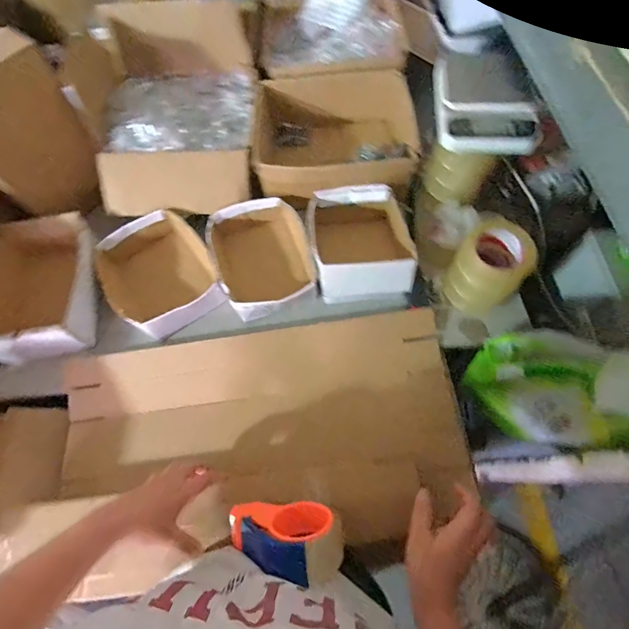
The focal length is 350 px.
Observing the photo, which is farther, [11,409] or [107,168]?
[107,168]

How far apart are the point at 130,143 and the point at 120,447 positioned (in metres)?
0.586

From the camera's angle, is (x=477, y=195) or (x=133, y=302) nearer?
(x=133, y=302)

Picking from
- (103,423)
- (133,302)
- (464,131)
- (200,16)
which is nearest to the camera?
(464,131)

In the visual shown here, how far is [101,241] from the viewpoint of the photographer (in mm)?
705

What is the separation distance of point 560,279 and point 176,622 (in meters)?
0.825

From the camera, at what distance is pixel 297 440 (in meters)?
0.601

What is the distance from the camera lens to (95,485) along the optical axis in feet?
1.928

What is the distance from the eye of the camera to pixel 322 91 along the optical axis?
81.7cm

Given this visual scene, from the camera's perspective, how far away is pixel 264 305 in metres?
0.641

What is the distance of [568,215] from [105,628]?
93.3 centimetres

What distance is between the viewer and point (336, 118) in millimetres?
855

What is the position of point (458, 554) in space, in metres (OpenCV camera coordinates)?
(0.163, 0.271, 0.398)

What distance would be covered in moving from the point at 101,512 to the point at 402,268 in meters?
0.531

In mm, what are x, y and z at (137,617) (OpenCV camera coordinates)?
(-130, 222, 258)

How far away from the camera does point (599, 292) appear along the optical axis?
25.57 inches

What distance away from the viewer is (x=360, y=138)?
85.9 centimetres

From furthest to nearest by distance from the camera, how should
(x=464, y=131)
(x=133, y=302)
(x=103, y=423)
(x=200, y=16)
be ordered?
(x=200, y=16), (x=133, y=302), (x=103, y=423), (x=464, y=131)

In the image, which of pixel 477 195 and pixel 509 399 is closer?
pixel 509 399

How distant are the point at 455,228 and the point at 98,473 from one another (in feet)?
2.559

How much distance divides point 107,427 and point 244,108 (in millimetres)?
717

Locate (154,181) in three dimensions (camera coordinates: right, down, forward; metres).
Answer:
(-0.356, -0.298, 0.787)

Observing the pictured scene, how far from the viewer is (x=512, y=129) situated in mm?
536
